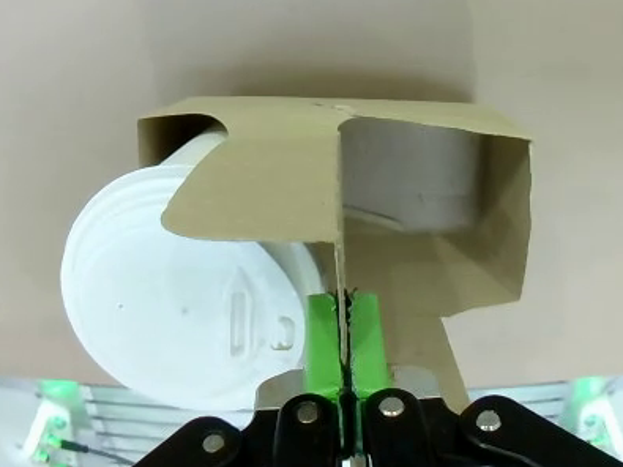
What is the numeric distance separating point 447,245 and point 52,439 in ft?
1.83

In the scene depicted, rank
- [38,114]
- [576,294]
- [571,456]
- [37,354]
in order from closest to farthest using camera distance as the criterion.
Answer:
1. [571,456]
2. [38,114]
3. [576,294]
4. [37,354]

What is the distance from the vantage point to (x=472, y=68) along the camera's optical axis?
33.7 centimetres

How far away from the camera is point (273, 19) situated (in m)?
0.33

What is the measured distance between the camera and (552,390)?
0.65m

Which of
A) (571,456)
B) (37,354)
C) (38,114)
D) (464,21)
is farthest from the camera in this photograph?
(37,354)

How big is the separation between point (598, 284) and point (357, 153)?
0.730 ft

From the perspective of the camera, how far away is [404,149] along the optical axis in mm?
354

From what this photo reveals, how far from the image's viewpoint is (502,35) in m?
0.33

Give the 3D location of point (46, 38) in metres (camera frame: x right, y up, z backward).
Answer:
(-0.174, 0.125, -0.332)

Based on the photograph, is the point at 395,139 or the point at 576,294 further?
the point at 576,294

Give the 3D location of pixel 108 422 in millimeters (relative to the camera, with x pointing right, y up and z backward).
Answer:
(-264, -248, -688)

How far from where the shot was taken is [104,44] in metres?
0.33

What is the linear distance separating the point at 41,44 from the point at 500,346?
406mm

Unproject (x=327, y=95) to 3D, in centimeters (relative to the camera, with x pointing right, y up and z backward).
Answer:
(1.0, 8.5, -34.6)

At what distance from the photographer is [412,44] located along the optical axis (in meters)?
0.33

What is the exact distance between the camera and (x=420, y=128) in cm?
34.9

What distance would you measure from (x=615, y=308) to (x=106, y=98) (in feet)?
1.37

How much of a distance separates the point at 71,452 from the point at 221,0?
59.6 cm

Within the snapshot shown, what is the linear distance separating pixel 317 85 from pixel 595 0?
189 mm

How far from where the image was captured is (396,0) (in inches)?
12.55

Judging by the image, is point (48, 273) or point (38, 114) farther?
point (48, 273)

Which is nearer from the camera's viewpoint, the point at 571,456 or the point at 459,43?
the point at 571,456
